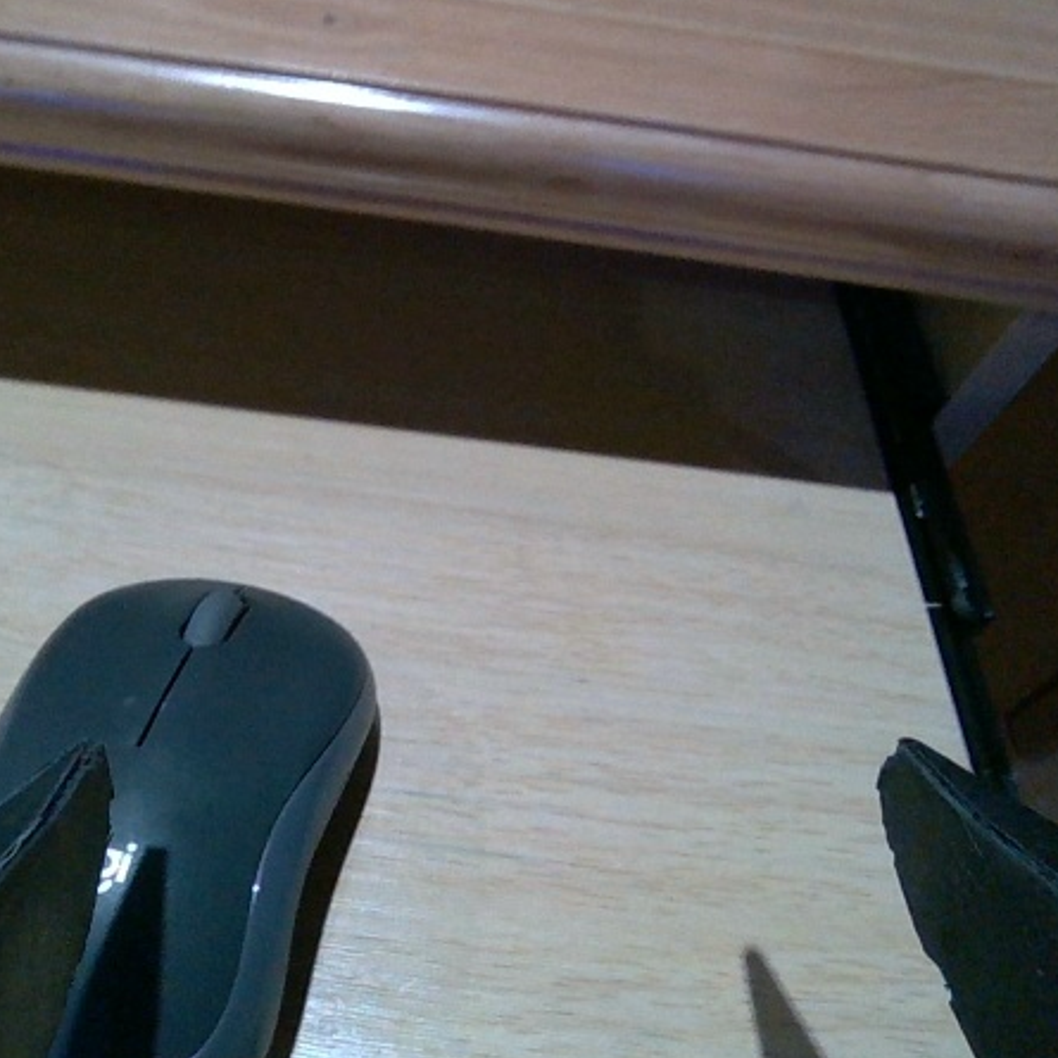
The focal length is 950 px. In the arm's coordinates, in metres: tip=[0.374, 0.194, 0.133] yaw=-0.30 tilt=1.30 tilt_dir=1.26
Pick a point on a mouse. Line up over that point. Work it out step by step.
Mouse: at (184, 816)
Where the gripper would land: (431, 1008)
Offset right in the picture ≈ -0.037 m
Offset up in the picture ≈ 0.012 m
Picture right, in the arm's axes = (cos(yaw), sin(yaw)) = (cos(-0.30), sin(-0.30)) = (0.955, -0.296)
Picture up, in the arm's axes = (-sin(yaw), cos(yaw)) = (0.296, 0.955)
Move = offset right × picture right + offset up × picture up = -0.037 × (0.955, -0.296) + 0.012 × (0.296, 0.955) = (-0.032, 0.022) m
New position = tip + move = (0.374, 0.194) + (-0.032, 0.022) = (0.342, 0.216) m
Distance to move = √((-0.032)² + 0.022²) = 0.039 m
Lined up before moving (within 0.02 m)? 0.039 ≥ 0.02, so no
